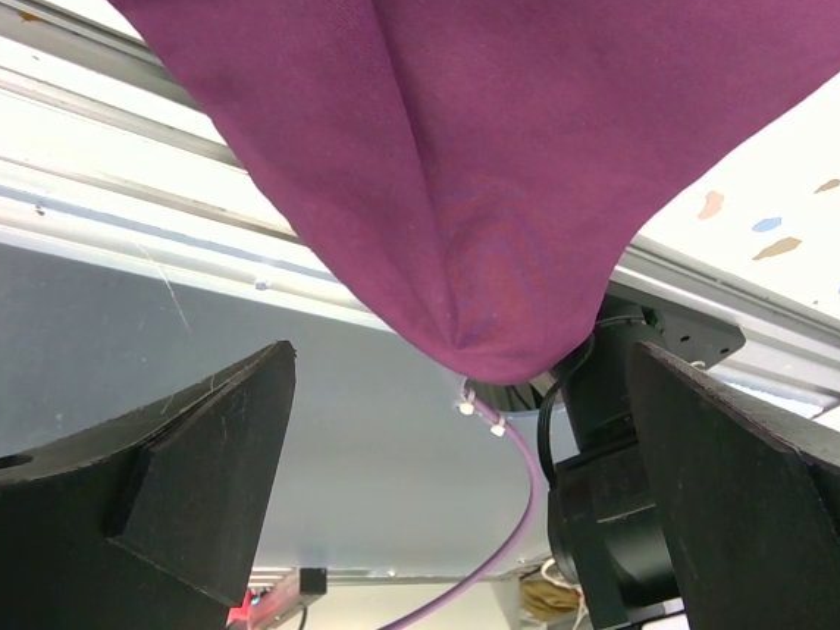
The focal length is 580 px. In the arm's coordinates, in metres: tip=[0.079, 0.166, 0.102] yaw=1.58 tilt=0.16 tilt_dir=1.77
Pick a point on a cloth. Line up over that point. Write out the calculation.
Cloth: at (464, 107)
Going straight down, the gripper lands at: (423, 151)
Offset right in the image ≈ 0.016 m
Offset up in the image ≈ 0.012 m
Image right, in the arm's axes = (cos(yaw), sin(yaw)) = (cos(1.58), sin(1.58)) = (-0.009, 1.000)
Image up, in the arm's axes = (-sin(yaw), cos(yaw)) = (-1.000, -0.009)
Move = offset right · image right + offset up · image up = 0.016 · (-0.009, 1.000) + 0.012 · (-1.000, -0.009) = (-0.012, 0.016) m
Target = tip + move = (0.079, 0.166) + (-0.012, 0.016) = (0.067, 0.182) m
Length of the move = √((-0.012)² + 0.016²) = 0.02000 m
Lined up already (within 0.02 m)? 0.02000 ≥ 0.02, so no
